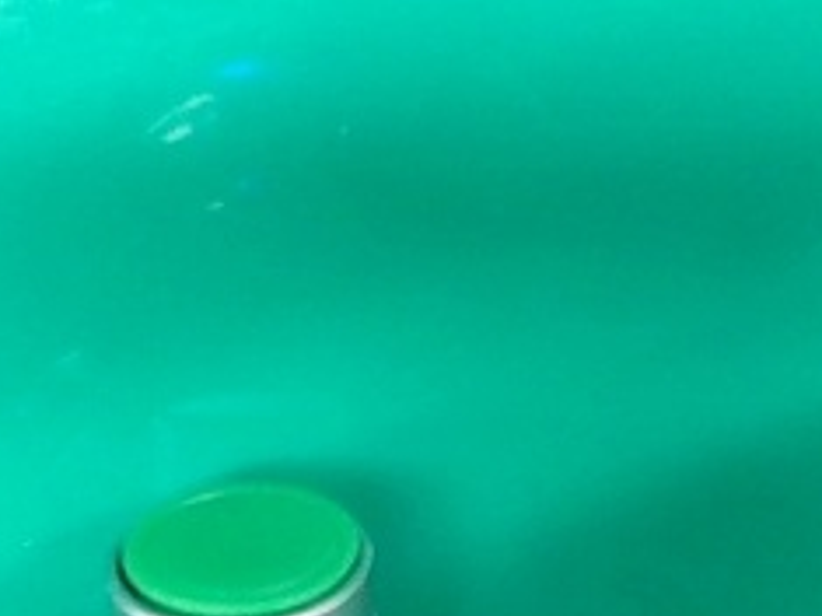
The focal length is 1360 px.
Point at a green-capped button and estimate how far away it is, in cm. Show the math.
Location: (232, 554)
Edges: (124, 553), (358, 553)
Span in pixels = 358 − 124 = 234 px
True span ≈ 2.4 cm
Distance from the camera = focal length × true span / span in pixels = 1360 × 2.4 / 234 = 13.9 cm
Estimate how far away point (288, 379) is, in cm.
15.7
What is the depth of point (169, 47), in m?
0.15
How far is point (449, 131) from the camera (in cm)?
15.2
